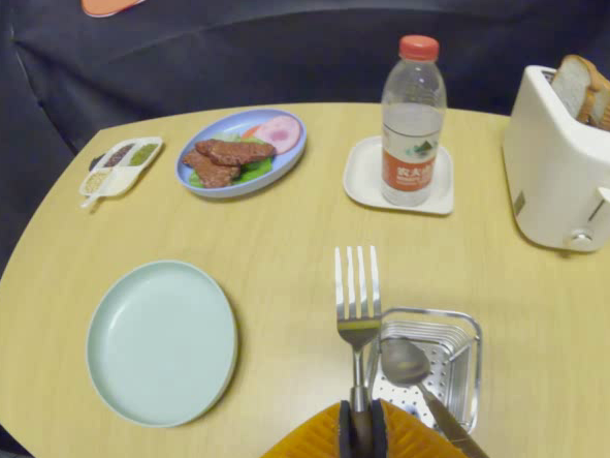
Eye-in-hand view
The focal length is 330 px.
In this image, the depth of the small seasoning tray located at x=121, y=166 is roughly 549 millimetres.
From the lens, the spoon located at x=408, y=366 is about 243 millimetres away.
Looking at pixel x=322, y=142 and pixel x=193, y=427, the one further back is pixel x=322, y=142.
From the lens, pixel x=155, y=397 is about 280 millimetres away.
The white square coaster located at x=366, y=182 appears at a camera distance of 422 millimetres.
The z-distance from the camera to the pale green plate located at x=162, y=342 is 323 millimetres.
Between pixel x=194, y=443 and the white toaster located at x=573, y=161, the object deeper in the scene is pixel x=194, y=443.
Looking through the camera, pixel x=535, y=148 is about 271 millimetres away.
